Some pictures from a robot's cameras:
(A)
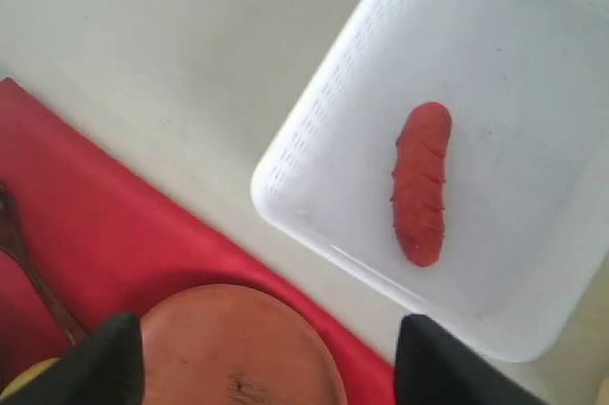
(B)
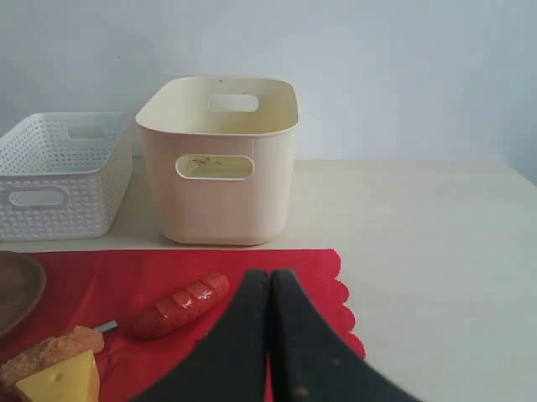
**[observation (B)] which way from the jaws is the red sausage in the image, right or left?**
left

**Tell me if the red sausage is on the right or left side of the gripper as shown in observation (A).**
right

